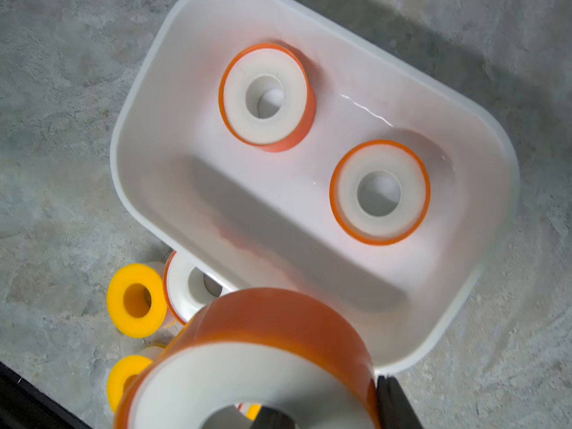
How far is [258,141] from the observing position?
0.23m

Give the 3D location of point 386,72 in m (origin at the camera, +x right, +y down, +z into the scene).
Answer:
(0.061, -0.080, 0.177)

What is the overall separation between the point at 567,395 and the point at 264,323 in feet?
0.83

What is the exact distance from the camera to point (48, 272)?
0.33 meters

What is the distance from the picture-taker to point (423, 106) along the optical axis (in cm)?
18.1

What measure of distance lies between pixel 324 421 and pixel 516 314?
8.07 inches

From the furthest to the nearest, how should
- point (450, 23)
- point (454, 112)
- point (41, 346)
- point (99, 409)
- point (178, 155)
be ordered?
1. point (41, 346)
2. point (99, 409)
3. point (178, 155)
4. point (450, 23)
5. point (454, 112)

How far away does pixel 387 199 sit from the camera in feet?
0.71

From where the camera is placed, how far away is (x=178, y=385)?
3.02 inches

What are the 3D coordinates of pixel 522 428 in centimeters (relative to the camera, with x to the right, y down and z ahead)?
(17.4, 14.8, 19.6)

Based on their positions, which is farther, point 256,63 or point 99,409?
point 99,409

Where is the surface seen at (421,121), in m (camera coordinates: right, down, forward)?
(0.094, -0.059, 0.198)

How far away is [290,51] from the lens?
23.6cm

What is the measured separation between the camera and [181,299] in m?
0.26

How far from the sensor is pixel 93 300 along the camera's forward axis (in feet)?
1.02

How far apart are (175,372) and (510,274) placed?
0.23m

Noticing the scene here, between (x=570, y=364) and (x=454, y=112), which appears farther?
(x=570, y=364)

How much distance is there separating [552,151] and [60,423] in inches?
19.37

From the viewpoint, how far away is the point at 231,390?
0.247ft

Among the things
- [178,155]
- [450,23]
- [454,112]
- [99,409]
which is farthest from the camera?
[99,409]

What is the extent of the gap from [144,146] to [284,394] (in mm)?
218

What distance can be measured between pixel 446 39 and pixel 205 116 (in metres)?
0.20
